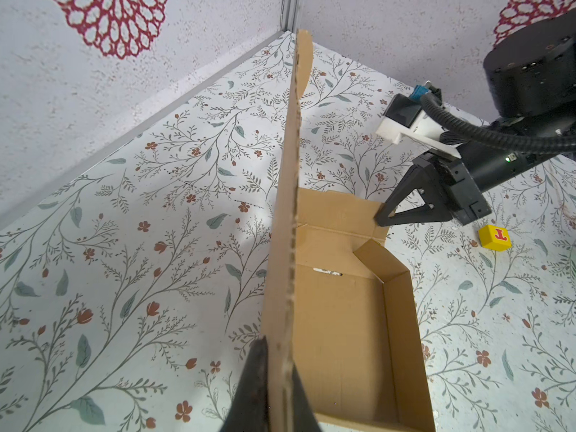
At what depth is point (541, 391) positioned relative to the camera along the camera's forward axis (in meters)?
0.30

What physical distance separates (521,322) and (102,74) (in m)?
0.68

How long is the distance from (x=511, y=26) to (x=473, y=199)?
0.46 metres

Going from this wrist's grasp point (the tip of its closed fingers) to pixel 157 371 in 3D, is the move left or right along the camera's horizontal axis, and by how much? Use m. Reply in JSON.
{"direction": "left", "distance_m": 0.132}

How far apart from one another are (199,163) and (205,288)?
7.53 inches

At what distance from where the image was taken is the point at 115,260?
0.968ft

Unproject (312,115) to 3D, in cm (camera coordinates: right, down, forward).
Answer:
(4.7, -19.0, 49.2)

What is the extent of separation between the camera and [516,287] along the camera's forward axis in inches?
14.35

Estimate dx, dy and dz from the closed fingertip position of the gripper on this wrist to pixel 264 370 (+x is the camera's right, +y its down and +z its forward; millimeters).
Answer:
(-1, -4, -20)

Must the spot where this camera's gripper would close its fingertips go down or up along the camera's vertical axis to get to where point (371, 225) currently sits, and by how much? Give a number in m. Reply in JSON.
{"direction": "up", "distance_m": 0.037}

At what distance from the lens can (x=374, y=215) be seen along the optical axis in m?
0.32

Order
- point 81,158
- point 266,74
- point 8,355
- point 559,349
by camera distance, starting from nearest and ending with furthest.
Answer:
point 8,355
point 559,349
point 81,158
point 266,74

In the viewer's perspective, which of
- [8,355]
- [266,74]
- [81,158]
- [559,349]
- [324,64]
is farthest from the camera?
[324,64]

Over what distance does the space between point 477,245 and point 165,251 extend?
46.0 centimetres

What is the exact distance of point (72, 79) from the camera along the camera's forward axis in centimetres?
31.7

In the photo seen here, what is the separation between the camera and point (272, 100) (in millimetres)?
483

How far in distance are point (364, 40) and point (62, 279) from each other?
0.76m

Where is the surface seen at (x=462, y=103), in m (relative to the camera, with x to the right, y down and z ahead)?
(0.419, -0.256, 0.611)

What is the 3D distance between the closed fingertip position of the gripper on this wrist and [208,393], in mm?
209

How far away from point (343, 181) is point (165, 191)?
282 mm

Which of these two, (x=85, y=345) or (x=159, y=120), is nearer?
(x=85, y=345)

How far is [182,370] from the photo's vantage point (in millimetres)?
253

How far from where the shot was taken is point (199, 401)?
24.2 centimetres

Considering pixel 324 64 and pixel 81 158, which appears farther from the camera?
pixel 324 64

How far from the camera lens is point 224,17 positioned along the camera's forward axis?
494 millimetres

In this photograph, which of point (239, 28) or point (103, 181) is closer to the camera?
point (103, 181)

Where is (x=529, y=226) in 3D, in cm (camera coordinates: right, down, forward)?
(39.7, 1.7, 42.7)
